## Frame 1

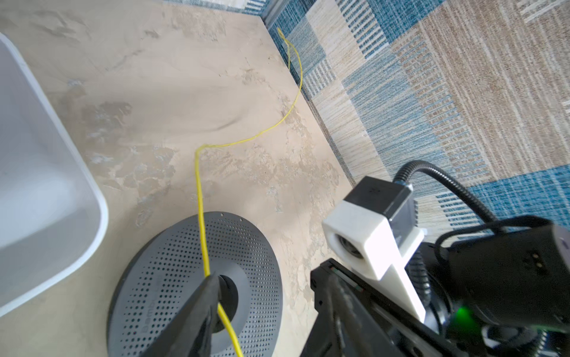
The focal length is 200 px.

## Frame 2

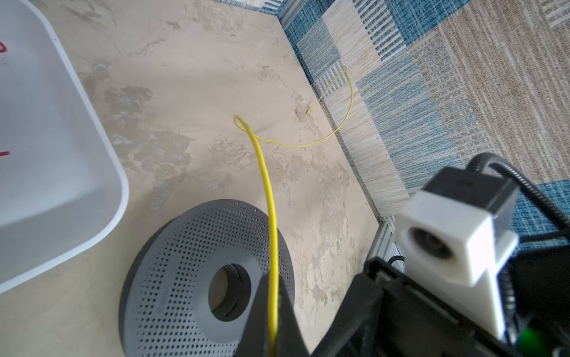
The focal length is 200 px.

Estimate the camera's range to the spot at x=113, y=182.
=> The spot at x=113, y=182 sits 0.202 m from the camera.
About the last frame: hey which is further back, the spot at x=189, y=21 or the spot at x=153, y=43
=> Depth comparison of the spot at x=189, y=21 and the spot at x=153, y=43: the farther is the spot at x=189, y=21.
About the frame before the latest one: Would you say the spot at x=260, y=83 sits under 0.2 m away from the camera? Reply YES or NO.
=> NO.
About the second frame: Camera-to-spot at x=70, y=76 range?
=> Measured from the camera, the spot at x=70, y=76 is 0.192 m away.
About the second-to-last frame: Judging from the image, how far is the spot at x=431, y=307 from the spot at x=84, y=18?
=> The Euclidean distance from the spot at x=431, y=307 to the spot at x=84, y=18 measures 0.529 m.
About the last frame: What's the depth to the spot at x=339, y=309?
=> The z-distance from the camera to the spot at x=339, y=309 is 0.136 m.
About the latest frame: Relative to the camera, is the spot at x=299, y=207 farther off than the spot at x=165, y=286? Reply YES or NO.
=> YES.
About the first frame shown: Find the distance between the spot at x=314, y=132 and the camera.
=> The photo places the spot at x=314, y=132 at a depth of 0.615 m.
